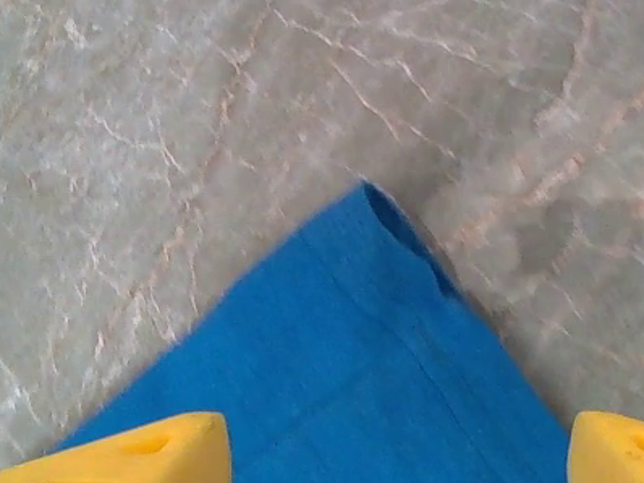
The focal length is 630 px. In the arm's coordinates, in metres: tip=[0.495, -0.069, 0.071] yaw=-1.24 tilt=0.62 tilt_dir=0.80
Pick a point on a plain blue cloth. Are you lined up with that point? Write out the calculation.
Plain blue cloth: pixel (398, 459)
Going straight down, the gripper lands at: (465, 382)
Error right in the picture ≈ -0.016 m
Error up in the picture ≈ -0.018 m
Picture right, in the arm's axes = (cos(yaw), sin(yaw)) = (cos(-1.24), sin(-1.24)) = (0.325, -0.946)
Picture up, in the arm's axes = (-sin(yaw), cos(yaw)) = (0.946, 0.325)
Move = error right × picture right + error up × picture up = -0.016 × (0.325, -0.946) + (-0.018) × (0.946, 0.325) = (-0.022, 0.009) m
New position = tip + move = (0.495, -0.069) + (-0.022, 0.009) = (0.473, -0.060) m
Length of the move = √((-0.022)² + 0.009²) = 0.024 m
Lined up (within 0.02 m)? 0.024 ≥ 0.02, so no
